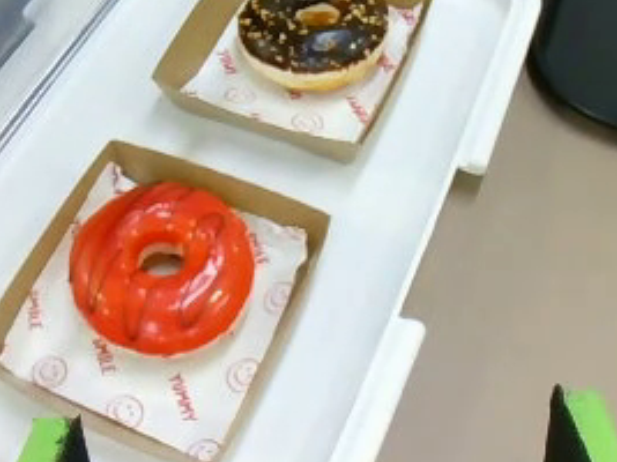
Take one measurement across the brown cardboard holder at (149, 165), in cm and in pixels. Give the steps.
Real size ≈ 13.9 cm
Edges: (39, 239), (278, 355)
Size in pixels = √((278 - 39)² + (355 - 239)²) = 266 px
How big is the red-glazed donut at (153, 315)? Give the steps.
Real size ≈ 9.0 cm
Edges: (72, 292), (250, 248)
Size in pixels = √((250 - 72)² + (292 - 248)²) = 183 px
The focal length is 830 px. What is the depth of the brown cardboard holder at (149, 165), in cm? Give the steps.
Distance from the camera = focal length · real size / size in pixels = 830 · 13.9 / 266 = 43.4 cm
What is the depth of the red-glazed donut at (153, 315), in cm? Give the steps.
Distance from the camera = focal length · real size / size in pixels = 830 · 9.0 / 183 = 40.8 cm
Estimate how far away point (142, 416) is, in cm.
39.4
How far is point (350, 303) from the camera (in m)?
0.427
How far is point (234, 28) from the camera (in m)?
0.527
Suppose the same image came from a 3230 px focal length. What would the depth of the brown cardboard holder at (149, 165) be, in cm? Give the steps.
Distance from the camera = focal length · real size / size in pixels = 3230 · 13.9 / 266 = 168.8 cm
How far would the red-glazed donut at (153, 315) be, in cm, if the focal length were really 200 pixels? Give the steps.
Distance from the camera = focal length · real size / size in pixels = 200 · 9.0 / 183 = 9.8 cm
